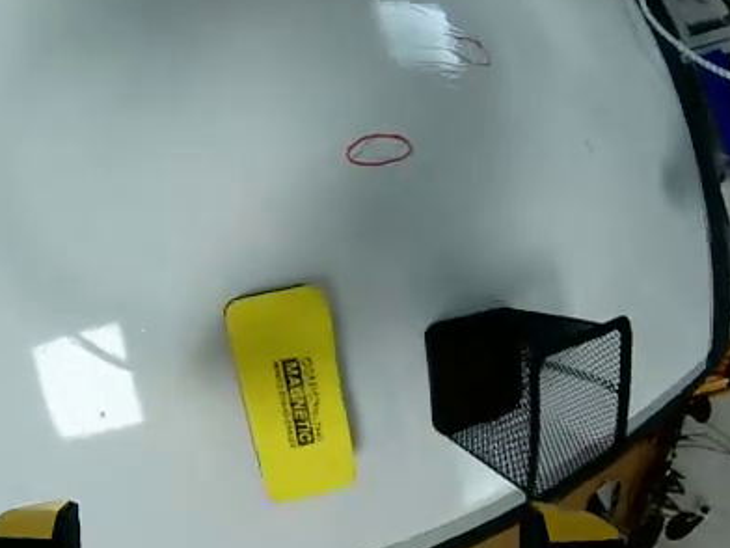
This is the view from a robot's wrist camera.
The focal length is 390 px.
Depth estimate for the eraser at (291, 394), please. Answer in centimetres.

18 centimetres.

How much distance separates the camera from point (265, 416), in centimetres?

17 centimetres.

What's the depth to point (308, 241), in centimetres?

21 centimetres.

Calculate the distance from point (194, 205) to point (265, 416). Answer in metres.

0.11 metres.

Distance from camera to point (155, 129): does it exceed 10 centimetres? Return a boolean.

True

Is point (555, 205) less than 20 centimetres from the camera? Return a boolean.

False

